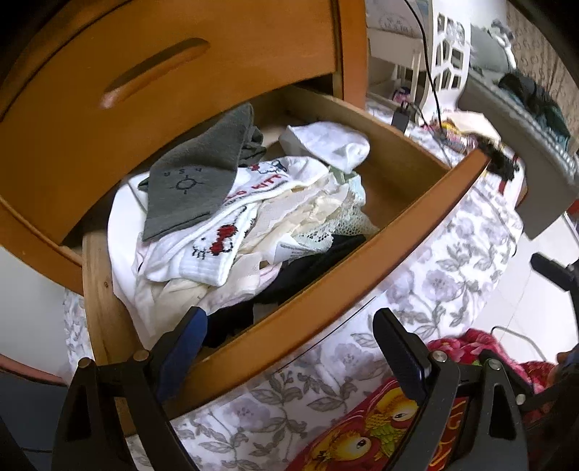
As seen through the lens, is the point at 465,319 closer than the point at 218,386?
No

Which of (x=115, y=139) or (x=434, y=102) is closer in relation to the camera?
(x=115, y=139)

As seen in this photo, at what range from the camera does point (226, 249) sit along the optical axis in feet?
0.43

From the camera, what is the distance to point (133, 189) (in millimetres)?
178

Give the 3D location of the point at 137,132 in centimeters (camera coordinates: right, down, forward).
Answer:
(-12.6, -9.7, 13.5)

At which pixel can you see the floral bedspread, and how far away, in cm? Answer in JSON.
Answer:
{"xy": [452, 261], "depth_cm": 34.8}

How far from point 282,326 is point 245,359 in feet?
0.08

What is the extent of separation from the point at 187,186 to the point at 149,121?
7.0cm

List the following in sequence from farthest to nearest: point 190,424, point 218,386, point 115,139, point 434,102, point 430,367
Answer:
point 434,102, point 190,424, point 115,139, point 218,386, point 430,367

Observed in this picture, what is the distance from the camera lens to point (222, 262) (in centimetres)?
12.7

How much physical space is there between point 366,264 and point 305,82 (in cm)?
28.6

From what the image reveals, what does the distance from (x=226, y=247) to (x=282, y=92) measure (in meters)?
0.29

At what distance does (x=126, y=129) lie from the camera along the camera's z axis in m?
0.12

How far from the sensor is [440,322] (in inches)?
12.00

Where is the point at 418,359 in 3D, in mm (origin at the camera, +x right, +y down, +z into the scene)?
(48, 41, 65)

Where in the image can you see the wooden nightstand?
[181, 54]

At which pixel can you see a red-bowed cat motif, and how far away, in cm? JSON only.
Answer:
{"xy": [214, 250], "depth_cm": 13.2}

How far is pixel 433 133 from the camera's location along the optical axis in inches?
20.30

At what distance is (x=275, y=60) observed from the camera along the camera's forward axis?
151 millimetres

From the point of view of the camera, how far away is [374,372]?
0.29 m
